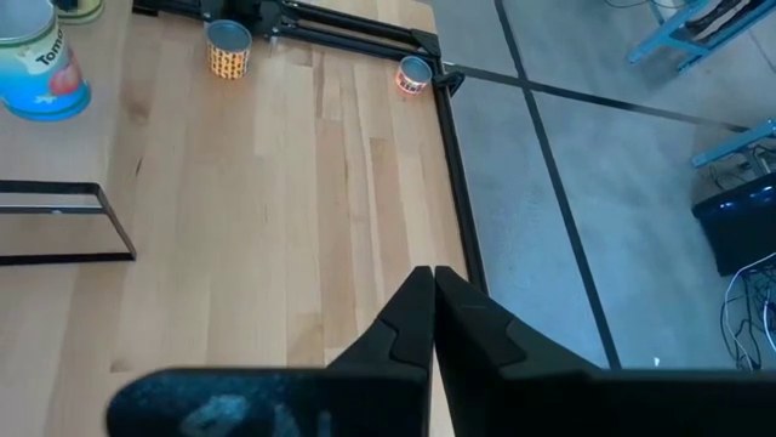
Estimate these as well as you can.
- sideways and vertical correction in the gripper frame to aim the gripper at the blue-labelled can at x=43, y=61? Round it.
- left 29 centimetres; up 6 centimetres
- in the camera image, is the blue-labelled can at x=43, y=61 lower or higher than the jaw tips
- higher
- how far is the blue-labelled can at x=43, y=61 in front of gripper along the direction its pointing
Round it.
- approximately 24 centimetres
